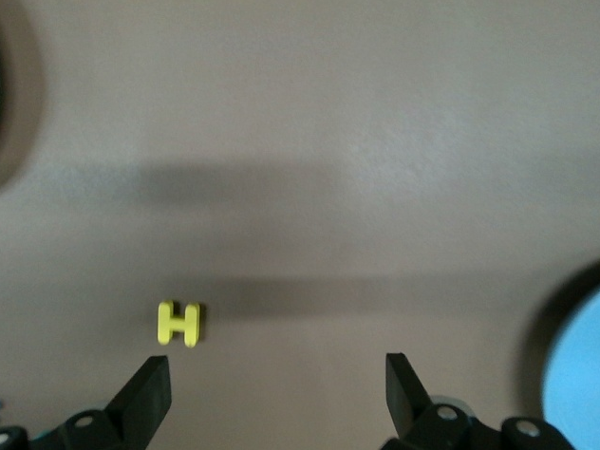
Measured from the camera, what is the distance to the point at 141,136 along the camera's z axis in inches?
10.33

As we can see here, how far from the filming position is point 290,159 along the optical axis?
0.261 metres

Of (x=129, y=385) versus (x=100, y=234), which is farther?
(x=100, y=234)

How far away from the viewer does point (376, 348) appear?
0.280 m

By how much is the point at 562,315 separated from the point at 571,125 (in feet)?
0.455

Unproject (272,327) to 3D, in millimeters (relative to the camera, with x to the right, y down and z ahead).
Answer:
(-21, 78, 280)

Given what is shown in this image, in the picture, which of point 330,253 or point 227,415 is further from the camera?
point 227,415

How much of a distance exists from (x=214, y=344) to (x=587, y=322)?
0.915 ft

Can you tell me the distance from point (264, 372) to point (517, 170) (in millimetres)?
240

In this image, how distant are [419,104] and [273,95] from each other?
10.1 centimetres

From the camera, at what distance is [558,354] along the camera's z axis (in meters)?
0.248

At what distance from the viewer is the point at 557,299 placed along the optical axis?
26.9 cm

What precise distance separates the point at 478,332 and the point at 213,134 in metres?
0.246

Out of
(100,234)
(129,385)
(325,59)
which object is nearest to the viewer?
(129,385)

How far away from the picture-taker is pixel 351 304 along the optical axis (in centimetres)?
27.5

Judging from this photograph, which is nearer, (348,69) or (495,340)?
(348,69)

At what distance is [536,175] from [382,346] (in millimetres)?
168

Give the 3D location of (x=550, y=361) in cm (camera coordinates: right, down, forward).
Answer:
(17.3, 9.4, 25.0)

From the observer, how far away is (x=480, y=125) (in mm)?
254

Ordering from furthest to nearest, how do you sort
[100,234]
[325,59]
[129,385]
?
[100,234] → [325,59] → [129,385]

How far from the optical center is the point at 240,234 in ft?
0.886

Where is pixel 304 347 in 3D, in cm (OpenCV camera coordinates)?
(0.3, 9.4, 28.1)

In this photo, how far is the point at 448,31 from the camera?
246 millimetres
